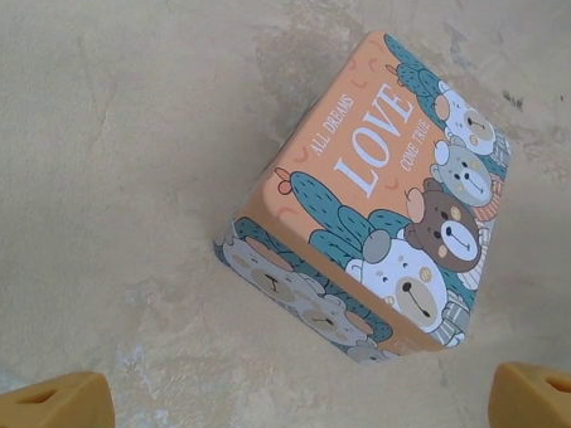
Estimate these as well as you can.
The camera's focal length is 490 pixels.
point (x=322, y=136) depth from viewpoint - 0.26 m
depth reading for point (x=63, y=287) - 0.24 m
closest to lens, point (x=429, y=329) or point (x=34, y=74) - point (x=429, y=329)
